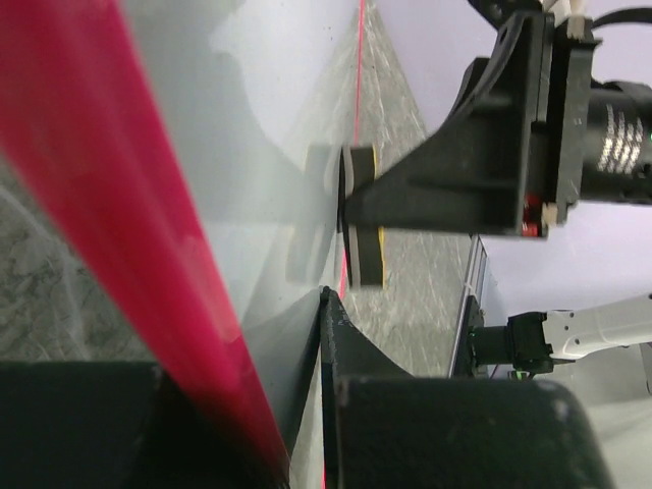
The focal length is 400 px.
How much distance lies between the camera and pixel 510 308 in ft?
3.157

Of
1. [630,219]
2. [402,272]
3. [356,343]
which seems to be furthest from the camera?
[630,219]

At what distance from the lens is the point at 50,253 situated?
0.197 m

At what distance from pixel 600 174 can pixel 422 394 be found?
202mm

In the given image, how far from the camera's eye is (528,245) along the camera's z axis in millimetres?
853

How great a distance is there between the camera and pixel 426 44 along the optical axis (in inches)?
27.19

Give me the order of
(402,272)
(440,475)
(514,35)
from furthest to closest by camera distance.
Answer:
(402,272)
(514,35)
(440,475)

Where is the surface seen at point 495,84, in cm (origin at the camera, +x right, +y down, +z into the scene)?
(7.8, -7.4, 18.0)

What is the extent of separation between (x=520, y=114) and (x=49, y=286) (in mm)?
236

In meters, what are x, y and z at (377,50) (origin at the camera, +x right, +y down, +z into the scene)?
(0.081, -0.302, 0.609)

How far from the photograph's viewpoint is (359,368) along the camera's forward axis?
0.077m

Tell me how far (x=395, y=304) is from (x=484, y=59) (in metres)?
0.325

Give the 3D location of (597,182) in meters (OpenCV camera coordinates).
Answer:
(0.131, -0.031, 0.189)

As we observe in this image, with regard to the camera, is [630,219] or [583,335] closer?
[583,335]

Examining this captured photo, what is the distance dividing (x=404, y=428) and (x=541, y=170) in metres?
0.183

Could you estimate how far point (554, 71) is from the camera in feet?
0.576

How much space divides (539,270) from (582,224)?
0.140m

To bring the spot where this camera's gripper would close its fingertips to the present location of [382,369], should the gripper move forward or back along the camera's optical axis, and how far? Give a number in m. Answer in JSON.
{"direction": "back", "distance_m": 0.071}

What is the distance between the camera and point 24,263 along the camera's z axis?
188mm

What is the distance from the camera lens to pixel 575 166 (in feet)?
0.567

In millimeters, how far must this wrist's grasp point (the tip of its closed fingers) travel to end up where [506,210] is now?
102

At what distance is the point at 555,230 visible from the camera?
811 mm

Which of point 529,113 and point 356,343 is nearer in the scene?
point 356,343

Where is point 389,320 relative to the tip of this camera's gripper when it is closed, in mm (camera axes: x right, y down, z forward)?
(83, 69, 325)

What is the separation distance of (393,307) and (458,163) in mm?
323

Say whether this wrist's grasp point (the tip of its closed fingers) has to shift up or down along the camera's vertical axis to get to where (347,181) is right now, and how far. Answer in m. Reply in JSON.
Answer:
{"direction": "up", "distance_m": 0.050}

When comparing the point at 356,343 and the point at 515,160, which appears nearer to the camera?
the point at 356,343
